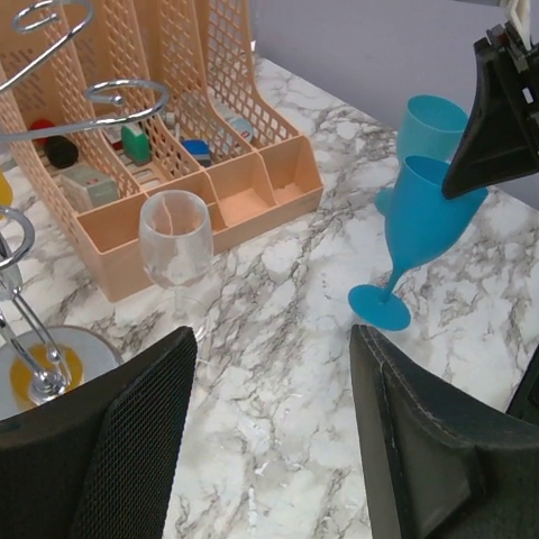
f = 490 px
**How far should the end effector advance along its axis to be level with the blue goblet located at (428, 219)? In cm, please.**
approximately 24.0 cm

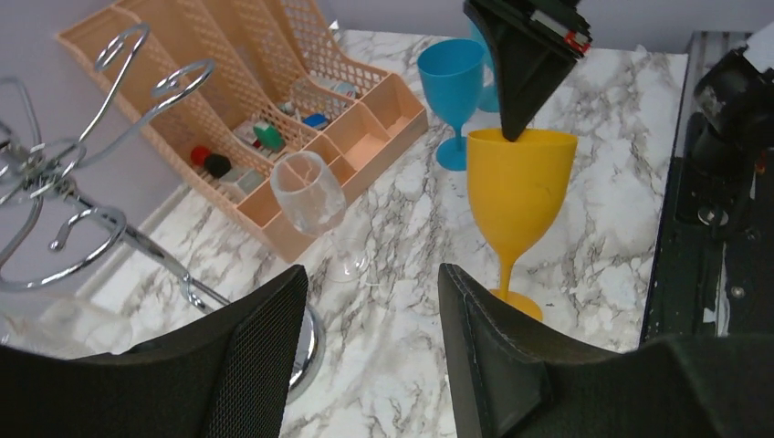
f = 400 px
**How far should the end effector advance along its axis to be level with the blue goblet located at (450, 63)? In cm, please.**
approximately 41.7 cm

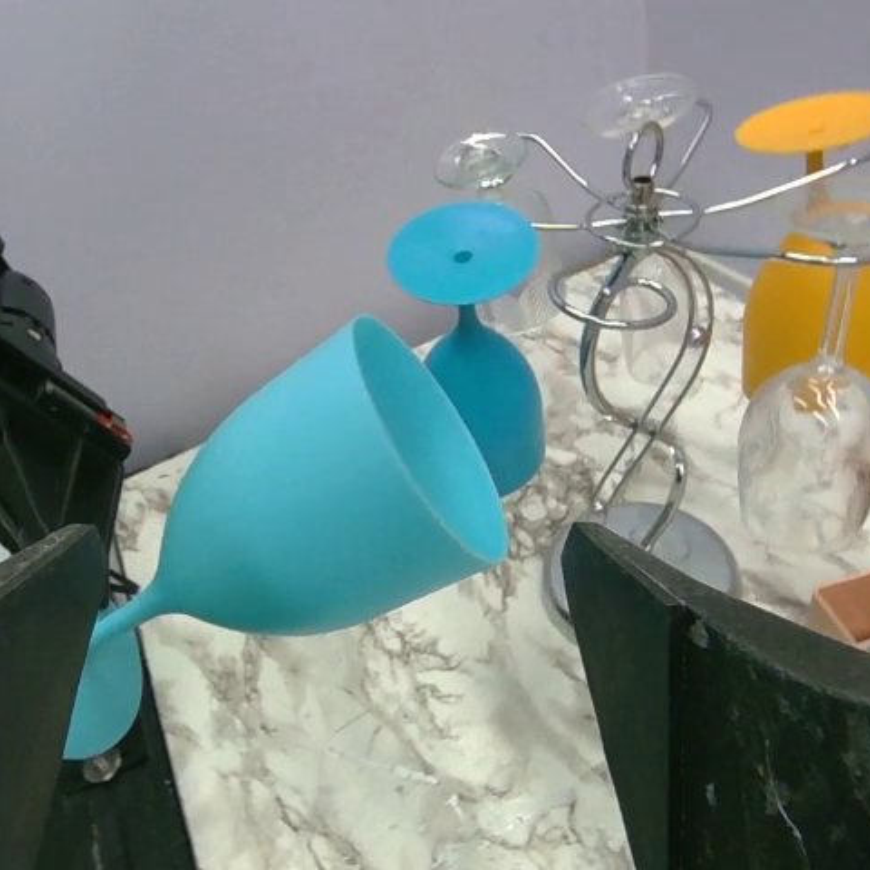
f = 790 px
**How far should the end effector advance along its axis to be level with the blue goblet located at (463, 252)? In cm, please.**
approximately 24.3 cm

